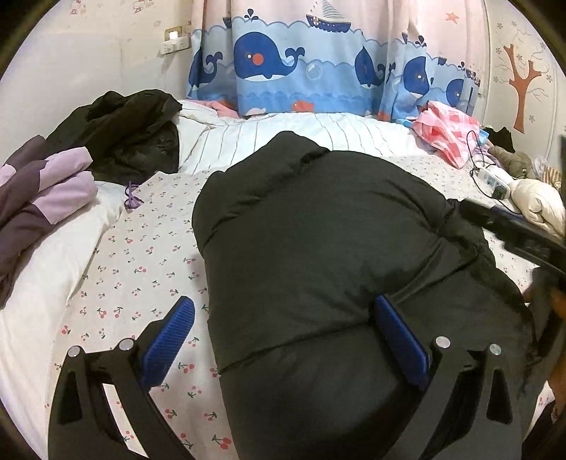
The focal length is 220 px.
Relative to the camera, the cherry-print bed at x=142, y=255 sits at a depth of 28.0cm.
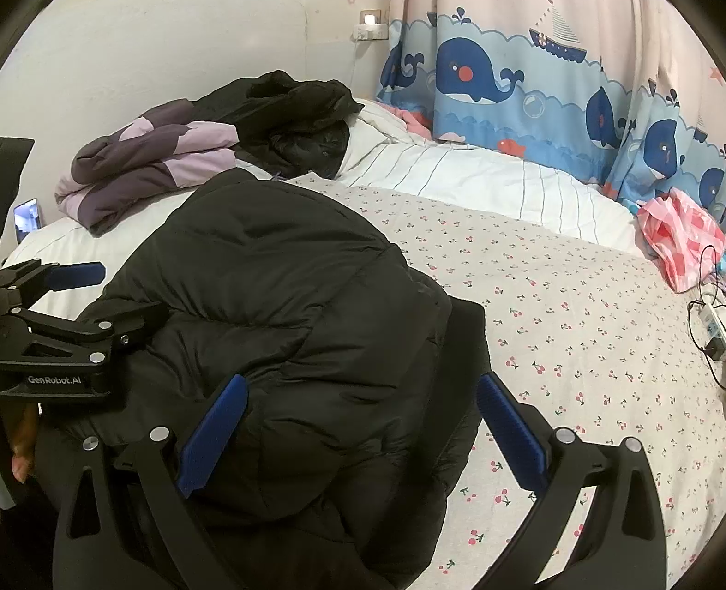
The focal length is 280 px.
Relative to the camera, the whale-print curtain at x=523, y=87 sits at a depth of 58.6cm.
